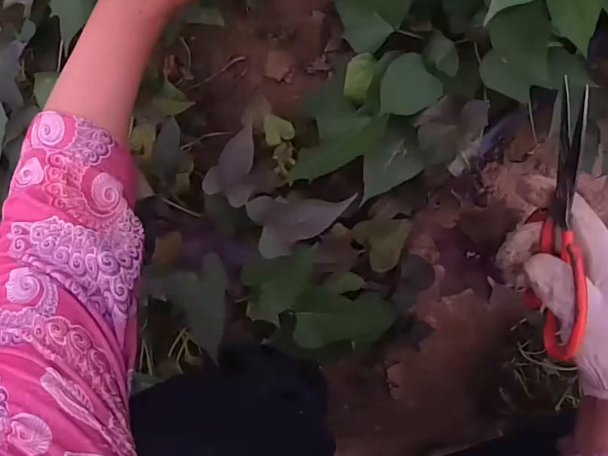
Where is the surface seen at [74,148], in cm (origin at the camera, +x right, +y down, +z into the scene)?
(-14.1, -4.5, 25.4)

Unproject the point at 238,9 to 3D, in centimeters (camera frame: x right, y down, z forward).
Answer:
(-6.8, -22.4, 43.6)

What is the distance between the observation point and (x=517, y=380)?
0.493m

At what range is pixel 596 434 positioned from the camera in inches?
10.46

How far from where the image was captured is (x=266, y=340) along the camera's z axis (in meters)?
0.423

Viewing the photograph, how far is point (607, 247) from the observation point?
242 mm

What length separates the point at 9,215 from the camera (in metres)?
0.246

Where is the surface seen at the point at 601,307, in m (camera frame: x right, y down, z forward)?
(0.173, 0.053, 0.227)

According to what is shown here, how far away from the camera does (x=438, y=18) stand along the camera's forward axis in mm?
348

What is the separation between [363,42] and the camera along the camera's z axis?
355 millimetres

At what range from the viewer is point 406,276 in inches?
18.69

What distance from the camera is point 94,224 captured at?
0.856 ft

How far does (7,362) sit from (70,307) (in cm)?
4.7
